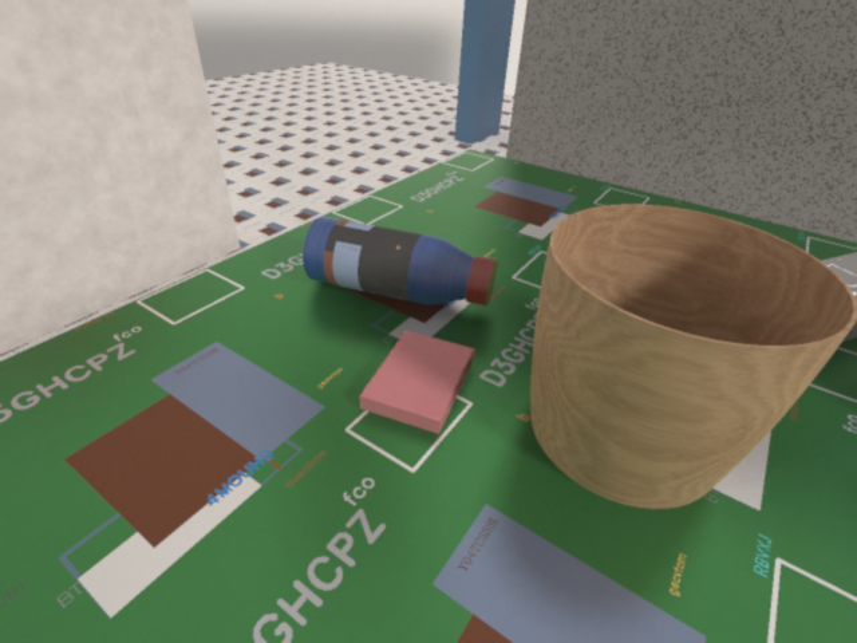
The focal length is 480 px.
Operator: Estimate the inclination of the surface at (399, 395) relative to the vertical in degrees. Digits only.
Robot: 90
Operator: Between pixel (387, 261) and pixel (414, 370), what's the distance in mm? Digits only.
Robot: 78
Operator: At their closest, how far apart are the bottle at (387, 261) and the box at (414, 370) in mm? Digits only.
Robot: 30
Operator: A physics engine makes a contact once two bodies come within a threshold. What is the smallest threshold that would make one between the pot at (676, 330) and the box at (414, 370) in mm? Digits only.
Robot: 35
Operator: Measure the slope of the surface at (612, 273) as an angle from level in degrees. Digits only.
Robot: 87
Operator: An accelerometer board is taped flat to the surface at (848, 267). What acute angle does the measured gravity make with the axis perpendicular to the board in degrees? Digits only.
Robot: 0
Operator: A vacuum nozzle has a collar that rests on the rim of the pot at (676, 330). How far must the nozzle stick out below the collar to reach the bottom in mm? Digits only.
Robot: 88
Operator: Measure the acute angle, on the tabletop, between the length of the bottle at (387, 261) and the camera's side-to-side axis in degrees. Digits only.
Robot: 18
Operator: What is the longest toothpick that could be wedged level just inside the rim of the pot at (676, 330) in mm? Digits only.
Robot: 103
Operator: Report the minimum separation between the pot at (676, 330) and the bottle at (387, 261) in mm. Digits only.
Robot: 54
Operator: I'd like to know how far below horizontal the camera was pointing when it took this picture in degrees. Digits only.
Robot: 36
